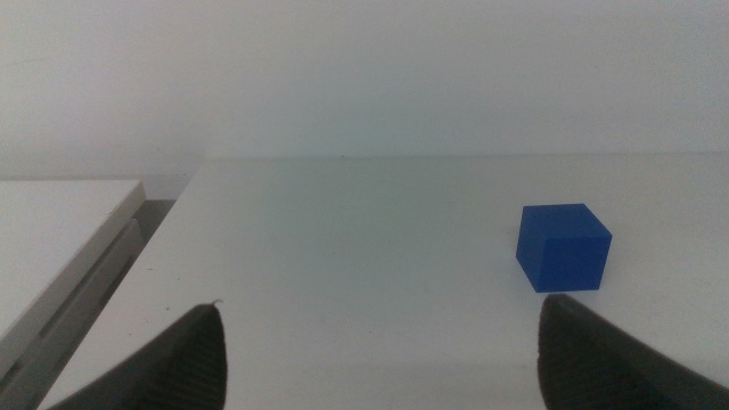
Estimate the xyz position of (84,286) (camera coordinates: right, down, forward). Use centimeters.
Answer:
(-24.9, 7.3, 46.3)

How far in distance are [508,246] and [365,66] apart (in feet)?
0.849

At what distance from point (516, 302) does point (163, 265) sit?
29.3 cm

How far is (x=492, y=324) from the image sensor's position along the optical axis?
14.72 inches

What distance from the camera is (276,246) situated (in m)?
0.466

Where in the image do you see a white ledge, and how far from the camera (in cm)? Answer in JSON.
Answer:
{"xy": [57, 240], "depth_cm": 47.7}

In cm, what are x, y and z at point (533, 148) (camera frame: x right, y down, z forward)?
(20.5, -6.8, 62.6)

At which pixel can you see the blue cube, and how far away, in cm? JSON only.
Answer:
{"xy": [564, 247], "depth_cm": 38.2}

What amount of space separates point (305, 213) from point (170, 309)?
16.7 cm

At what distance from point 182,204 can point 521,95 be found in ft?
1.291

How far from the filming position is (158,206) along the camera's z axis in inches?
24.09

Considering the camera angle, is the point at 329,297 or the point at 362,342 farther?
the point at 329,297

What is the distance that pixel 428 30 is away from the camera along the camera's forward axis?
559 mm

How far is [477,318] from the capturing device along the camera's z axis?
0.379 meters

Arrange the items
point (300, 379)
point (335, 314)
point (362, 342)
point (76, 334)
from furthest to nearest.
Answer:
point (76, 334) → point (335, 314) → point (362, 342) → point (300, 379)

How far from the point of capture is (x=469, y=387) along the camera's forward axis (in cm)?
32.4

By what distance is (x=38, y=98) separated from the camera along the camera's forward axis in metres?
0.596

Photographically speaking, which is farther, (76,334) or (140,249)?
(140,249)

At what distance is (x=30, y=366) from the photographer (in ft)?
1.262
